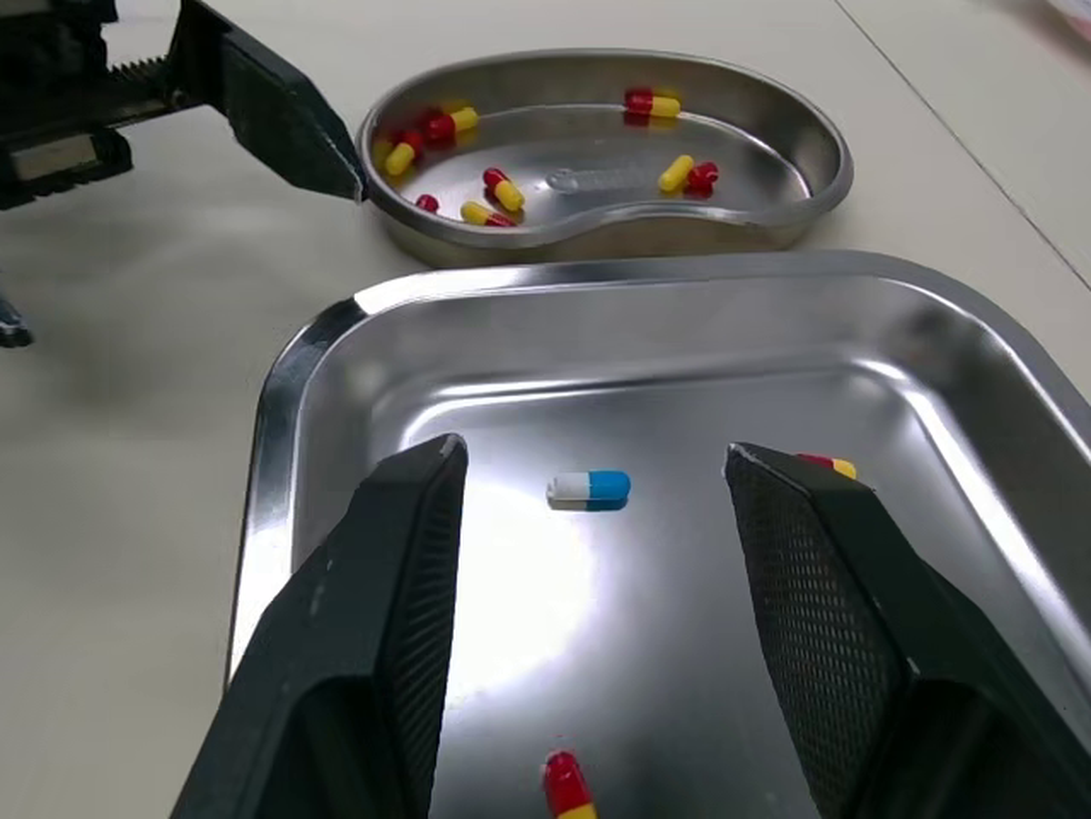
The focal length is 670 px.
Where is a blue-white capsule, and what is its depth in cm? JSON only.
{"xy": [597, 490], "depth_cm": 18.0}
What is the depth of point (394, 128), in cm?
25.2
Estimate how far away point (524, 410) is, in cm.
19.6
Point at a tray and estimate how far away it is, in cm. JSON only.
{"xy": [607, 635], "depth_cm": 15.8}
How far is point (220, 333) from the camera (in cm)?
20.5
